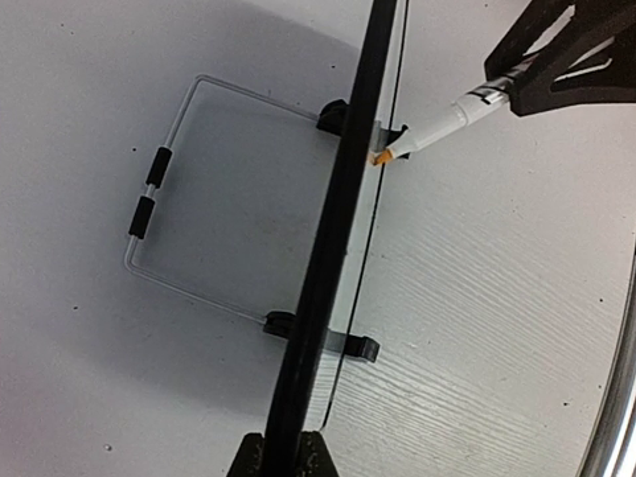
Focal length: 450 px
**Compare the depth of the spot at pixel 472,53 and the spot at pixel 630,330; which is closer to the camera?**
The spot at pixel 630,330.

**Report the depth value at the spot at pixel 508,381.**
30.9 cm.

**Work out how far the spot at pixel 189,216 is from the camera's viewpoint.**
29.6 cm.

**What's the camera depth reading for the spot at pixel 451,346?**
30.8 cm.

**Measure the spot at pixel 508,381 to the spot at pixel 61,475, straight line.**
31.8 cm.

